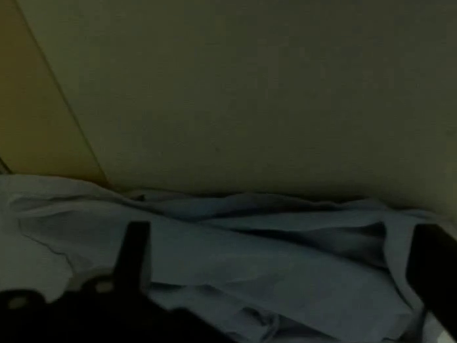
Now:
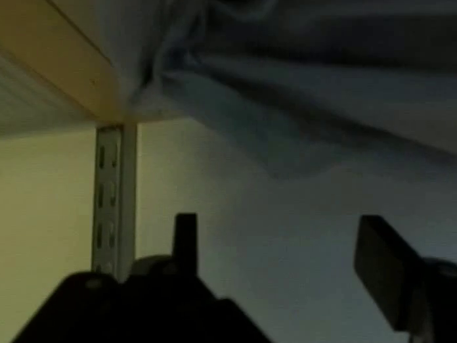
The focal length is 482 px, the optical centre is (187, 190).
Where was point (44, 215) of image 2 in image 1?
out of view
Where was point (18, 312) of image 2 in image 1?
out of view
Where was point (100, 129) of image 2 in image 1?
hidden
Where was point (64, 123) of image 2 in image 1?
hidden
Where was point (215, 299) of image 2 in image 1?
on the gripper
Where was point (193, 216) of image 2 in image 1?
on the gripper
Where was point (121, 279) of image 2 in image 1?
on the gripper
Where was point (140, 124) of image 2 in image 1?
hidden
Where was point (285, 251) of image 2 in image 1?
out of view
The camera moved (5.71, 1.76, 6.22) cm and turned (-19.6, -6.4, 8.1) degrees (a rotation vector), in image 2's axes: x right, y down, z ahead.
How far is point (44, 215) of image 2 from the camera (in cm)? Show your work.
Same point in image 1: out of view, so can't triangulate
Depth by eye: about 39.8 cm
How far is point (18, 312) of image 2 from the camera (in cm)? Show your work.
Same point in image 1: out of view, so can't triangulate
Depth by eye: about 38.9 cm
